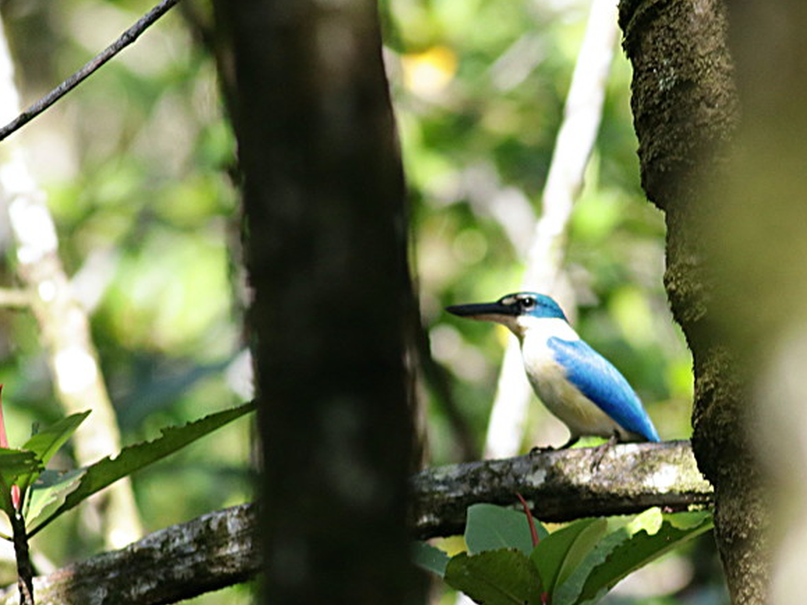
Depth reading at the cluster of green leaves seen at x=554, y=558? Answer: 1.34 metres
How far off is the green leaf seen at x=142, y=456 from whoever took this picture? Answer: 1.45 metres
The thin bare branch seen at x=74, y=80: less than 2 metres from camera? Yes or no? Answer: yes
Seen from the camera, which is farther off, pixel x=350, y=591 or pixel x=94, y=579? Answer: pixel x=94, y=579
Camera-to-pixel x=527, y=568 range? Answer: 1.33 metres
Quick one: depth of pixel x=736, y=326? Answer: 1.26 metres
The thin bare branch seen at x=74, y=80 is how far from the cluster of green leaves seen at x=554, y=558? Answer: 0.44 metres
